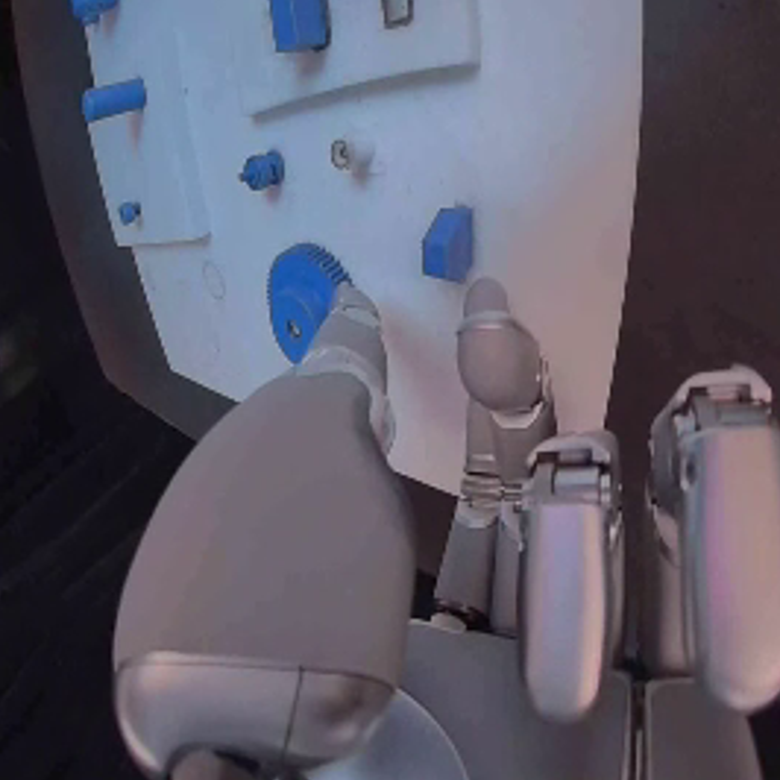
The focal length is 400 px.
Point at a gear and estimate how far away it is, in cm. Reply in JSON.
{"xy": [312, 300], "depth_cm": 18.4}
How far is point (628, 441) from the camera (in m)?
0.15
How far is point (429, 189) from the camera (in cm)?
14.8
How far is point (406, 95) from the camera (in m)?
0.14
